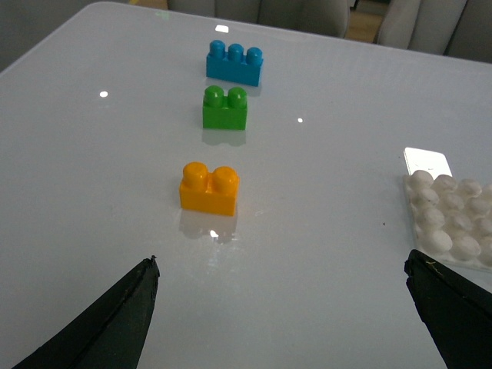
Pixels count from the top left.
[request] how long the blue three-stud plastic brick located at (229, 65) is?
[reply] roughly 9.6 cm
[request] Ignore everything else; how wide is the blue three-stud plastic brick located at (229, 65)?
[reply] roughly 6.2 cm
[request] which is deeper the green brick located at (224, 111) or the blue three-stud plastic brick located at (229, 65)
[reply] the blue three-stud plastic brick
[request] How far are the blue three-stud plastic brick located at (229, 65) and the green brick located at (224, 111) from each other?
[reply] roughly 13.7 cm
